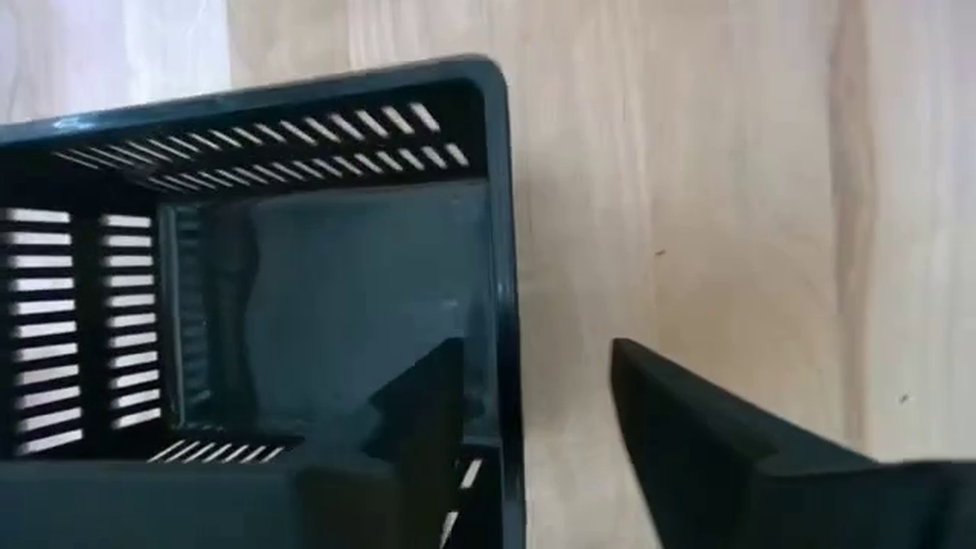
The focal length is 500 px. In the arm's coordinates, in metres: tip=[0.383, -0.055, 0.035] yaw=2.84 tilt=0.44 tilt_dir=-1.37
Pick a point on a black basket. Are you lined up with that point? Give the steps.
Black basket: at (260, 313)
Going straight down, the gripper lands at: (537, 365)
Gap right in the picture: about -0.104 m
Gap up in the picture: about 0.010 m
Picture right, in the arm's axes = (cos(yaw), sin(yaw)) = (cos(2.84), sin(2.84)) = (-0.955, 0.297)
Picture up, in the arm's axes = (-sin(yaw), cos(yaw)) = (-0.297, -0.955)
Move = gap right * picture right + gap up * picture up = -0.104 * (-0.955, 0.297) + 0.010 * (-0.297, -0.955) = (0.096, -0.040) m
Goal = tip + move = (0.383, -0.055) + (0.096, -0.040) = (0.479, -0.095) m
Length of the move = sqrt(0.096^2 + (-0.040)^2) = 0.104 m
Lined up (within 0.02 m)? 0.104 >= 0.02, so no
